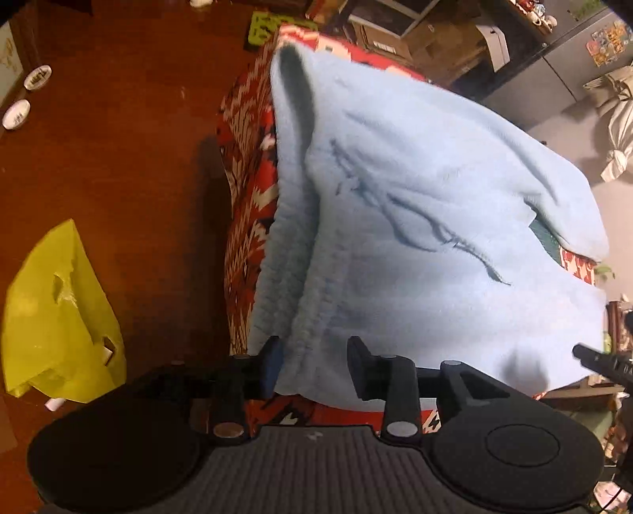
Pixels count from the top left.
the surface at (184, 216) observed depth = 66.9 cm.
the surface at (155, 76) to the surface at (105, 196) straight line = 46.6 cm.
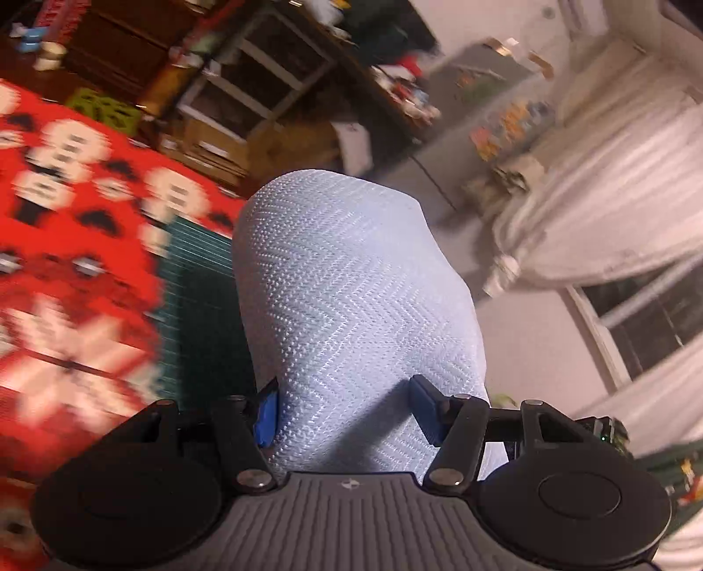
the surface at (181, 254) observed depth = 25.0 cm.
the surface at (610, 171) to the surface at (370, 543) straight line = 180.3 cm.
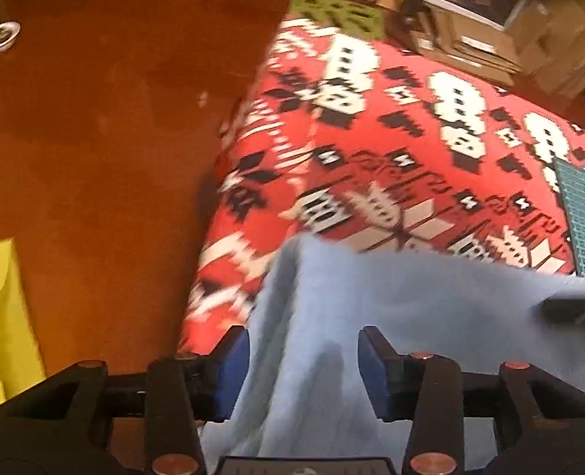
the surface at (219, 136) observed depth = 96.3 cm.
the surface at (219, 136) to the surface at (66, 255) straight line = 42.6 cm.
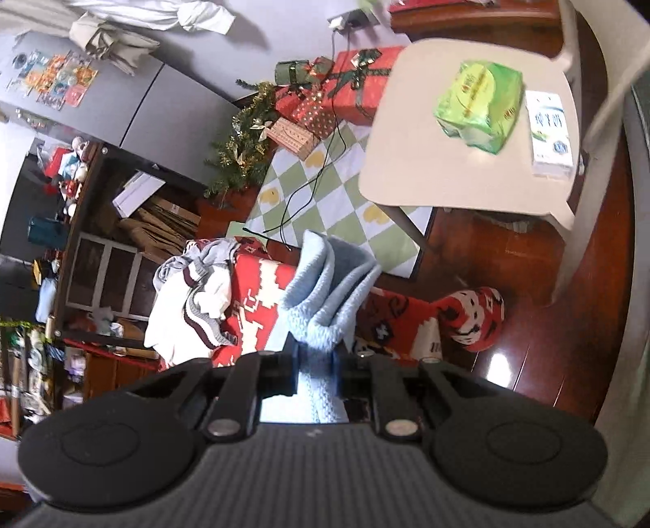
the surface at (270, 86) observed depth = 146.4 cm.
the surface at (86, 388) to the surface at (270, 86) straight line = 205.2 cm.
